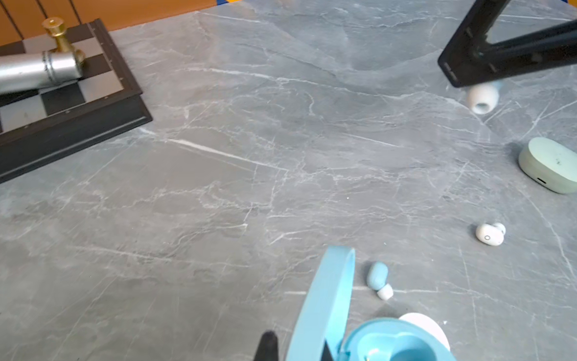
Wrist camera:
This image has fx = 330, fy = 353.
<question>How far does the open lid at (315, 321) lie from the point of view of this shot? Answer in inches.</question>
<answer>3.4 inches or so.</answer>
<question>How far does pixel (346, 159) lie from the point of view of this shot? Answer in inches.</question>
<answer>13.5 inches or so.</answer>
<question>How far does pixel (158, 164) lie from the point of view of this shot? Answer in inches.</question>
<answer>13.1 inches or so.</answer>
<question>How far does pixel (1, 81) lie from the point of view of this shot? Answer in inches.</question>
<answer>12.2 inches or so.</answer>
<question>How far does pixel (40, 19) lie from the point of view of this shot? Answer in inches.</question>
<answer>17.2 inches or so.</answer>
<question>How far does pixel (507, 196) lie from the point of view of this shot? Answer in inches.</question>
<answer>12.7 inches or so.</answer>
